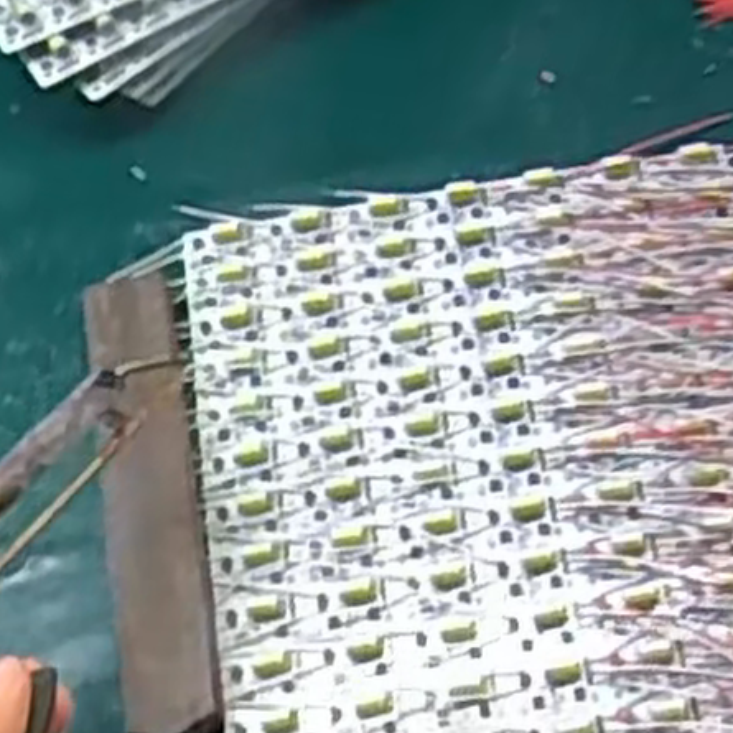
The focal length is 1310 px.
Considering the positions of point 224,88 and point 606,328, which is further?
point 224,88

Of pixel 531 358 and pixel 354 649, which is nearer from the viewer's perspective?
pixel 354 649

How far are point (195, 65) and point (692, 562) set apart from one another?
320 millimetres

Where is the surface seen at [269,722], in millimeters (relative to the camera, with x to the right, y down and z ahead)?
(-35, 129, 468)

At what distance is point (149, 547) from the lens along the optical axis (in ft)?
1.602

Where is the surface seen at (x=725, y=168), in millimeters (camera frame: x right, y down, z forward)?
(157, -86, 572)

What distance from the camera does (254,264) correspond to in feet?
1.897

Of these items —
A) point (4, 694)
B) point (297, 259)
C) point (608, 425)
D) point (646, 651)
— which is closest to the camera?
point (4, 694)

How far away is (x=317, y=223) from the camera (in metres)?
0.584

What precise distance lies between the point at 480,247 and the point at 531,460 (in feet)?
0.345

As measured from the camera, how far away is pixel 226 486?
0.522 meters

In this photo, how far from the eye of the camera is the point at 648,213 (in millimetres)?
562

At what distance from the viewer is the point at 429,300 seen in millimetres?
557

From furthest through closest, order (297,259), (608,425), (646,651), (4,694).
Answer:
(297,259) > (608,425) > (646,651) > (4,694)

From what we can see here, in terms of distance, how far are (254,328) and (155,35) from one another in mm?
148

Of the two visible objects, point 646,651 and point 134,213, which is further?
point 134,213

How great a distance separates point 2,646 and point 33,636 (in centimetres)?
1.2

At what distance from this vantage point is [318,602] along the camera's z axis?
0.491 m

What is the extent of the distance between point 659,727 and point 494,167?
0.265 meters

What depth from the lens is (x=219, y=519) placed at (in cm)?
51.5

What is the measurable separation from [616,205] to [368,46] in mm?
143

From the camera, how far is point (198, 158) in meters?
0.619

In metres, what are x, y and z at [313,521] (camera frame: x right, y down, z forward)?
(-0.020, 0.061, 0.510)
